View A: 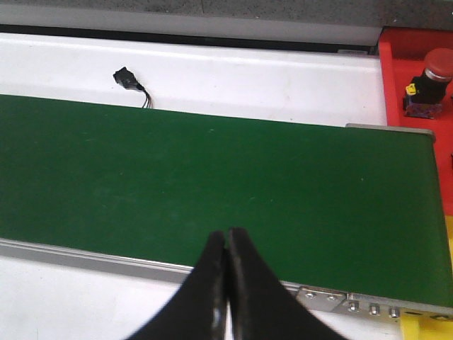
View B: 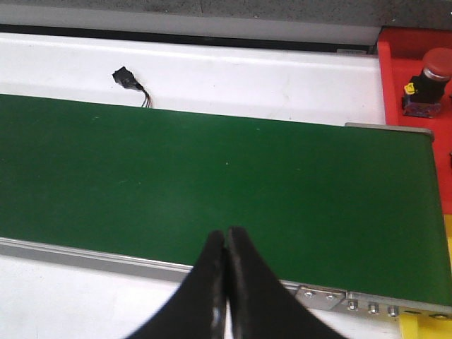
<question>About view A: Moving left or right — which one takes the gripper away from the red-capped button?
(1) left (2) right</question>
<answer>1</answer>
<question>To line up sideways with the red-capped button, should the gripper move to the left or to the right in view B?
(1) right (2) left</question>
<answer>1</answer>
